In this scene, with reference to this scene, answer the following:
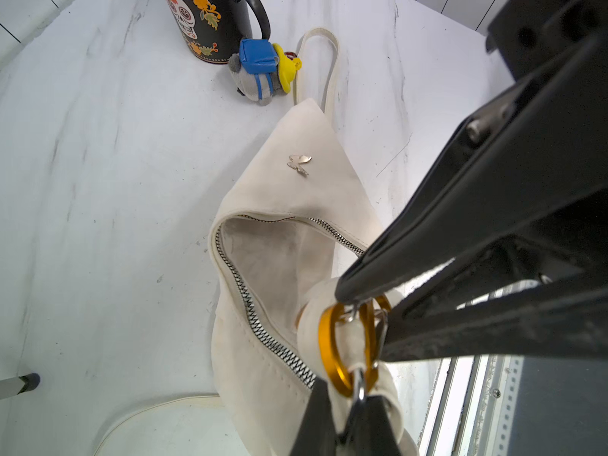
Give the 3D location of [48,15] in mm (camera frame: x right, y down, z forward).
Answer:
(-359, -282, 409)

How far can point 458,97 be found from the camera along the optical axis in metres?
0.41

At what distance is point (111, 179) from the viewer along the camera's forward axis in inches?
13.92

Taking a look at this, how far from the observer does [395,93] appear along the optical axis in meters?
0.40

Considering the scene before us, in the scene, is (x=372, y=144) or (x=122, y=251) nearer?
(x=122, y=251)

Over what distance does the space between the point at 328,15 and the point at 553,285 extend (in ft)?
1.70

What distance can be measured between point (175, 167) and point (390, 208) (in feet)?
0.98

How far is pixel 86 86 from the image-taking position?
384 mm

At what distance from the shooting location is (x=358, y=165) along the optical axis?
371 mm

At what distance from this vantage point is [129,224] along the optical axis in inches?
13.43

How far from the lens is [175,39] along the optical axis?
0.41 meters

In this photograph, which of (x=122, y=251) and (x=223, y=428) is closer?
(x=223, y=428)

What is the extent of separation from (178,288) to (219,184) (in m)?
0.13

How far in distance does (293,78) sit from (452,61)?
0.29 meters

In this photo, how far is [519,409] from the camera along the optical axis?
0.30 meters

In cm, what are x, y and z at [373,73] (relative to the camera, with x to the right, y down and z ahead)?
(11.6, -23.7, 41.0)

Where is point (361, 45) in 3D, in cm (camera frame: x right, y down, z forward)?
(10.0, -28.8, 42.3)

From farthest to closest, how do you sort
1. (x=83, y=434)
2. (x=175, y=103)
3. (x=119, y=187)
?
(x=175, y=103), (x=119, y=187), (x=83, y=434)

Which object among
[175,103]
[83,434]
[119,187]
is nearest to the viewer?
[83,434]

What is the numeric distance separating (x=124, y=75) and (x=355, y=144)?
0.34m

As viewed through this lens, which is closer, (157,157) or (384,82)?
(157,157)

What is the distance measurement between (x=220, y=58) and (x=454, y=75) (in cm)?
38.3

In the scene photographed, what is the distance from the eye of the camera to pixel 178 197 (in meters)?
0.35
